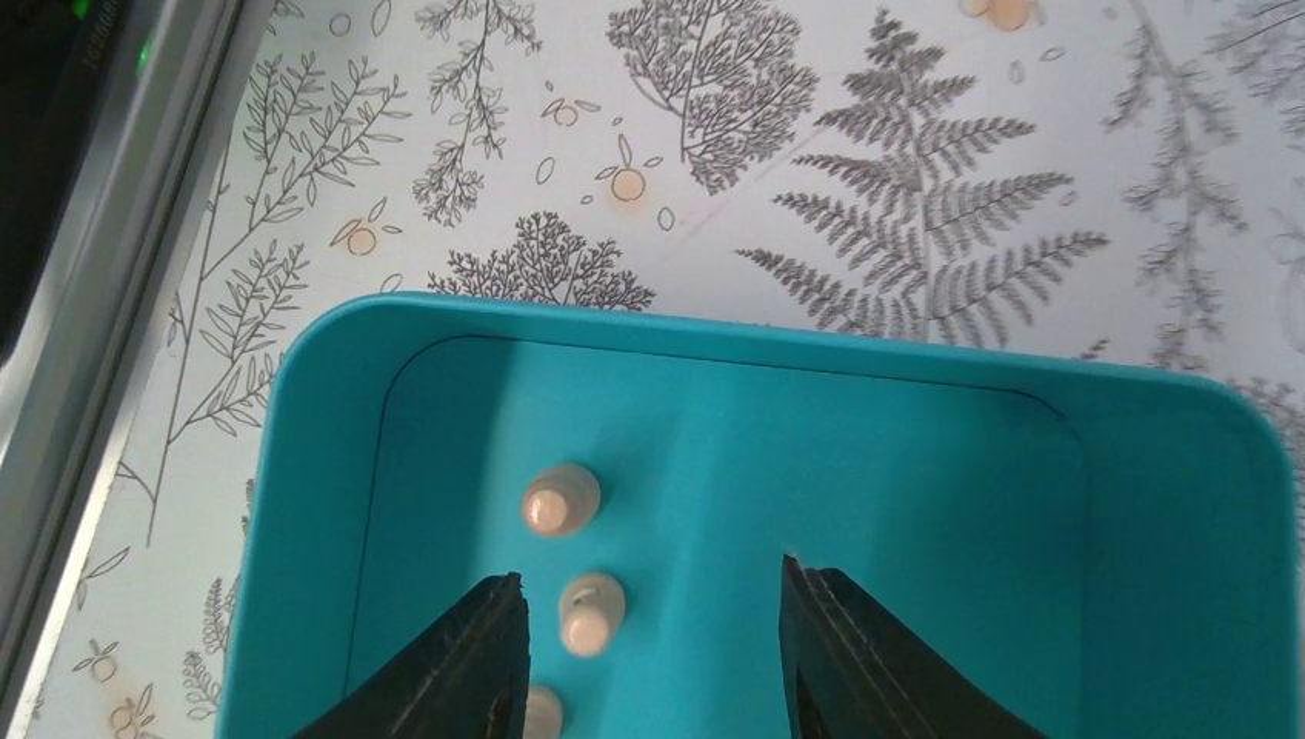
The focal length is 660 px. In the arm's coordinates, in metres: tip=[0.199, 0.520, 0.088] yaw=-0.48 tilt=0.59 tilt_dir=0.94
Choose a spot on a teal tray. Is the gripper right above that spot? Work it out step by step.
Teal tray: pixel (1039, 496)
Spot straight below the gripper: (645, 550)
Gap right in the image ≈ 0.103 m
Gap up in the image ≈ 0.013 m
Image right, in the arm's axes = (cos(yaw), sin(yaw)) = (cos(-0.48), sin(-0.48)) = (0.887, -0.462)
Image up, in the arm's axes = (-sin(yaw), cos(yaw)) = (0.462, 0.887)
Move = gap right × image right + gap up × image up = 0.103 × (0.887, -0.462) + 0.013 × (0.462, 0.887) = (0.097, -0.036) m
Target = tip + move = (0.199, 0.520) + (0.097, -0.036) = (0.296, 0.484) m
Length of the move = √(0.097² + (-0.036)²) = 0.103 m
Lined up (within 0.02 m)? 0.103 ≥ 0.02, so no
